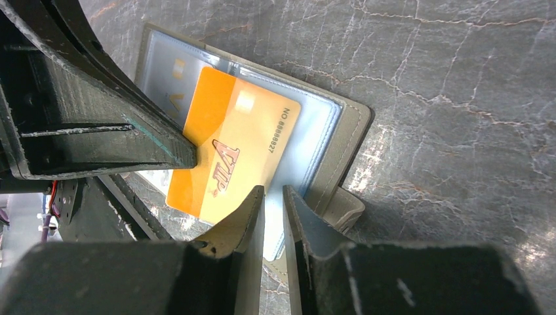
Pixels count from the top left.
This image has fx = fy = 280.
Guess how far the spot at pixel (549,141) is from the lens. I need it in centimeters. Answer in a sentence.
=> The photo places the spot at pixel (549,141) at a depth of 9.5 cm.
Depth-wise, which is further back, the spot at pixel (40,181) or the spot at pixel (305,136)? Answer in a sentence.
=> Between the spot at pixel (40,181) and the spot at pixel (305,136), the greater distance from the camera belongs to the spot at pixel (40,181).
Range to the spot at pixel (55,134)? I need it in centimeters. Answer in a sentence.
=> The camera depth at the spot at pixel (55,134) is 13.7 cm.
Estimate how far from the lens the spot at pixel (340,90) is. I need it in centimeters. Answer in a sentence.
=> Along the camera's viewing axis, the spot at pixel (340,90) is 14.5 cm out.
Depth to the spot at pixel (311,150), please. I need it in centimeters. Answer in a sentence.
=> In this image, the depth of the spot at pixel (311,150) is roughly 14.2 cm.
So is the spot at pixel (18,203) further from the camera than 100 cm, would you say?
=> No
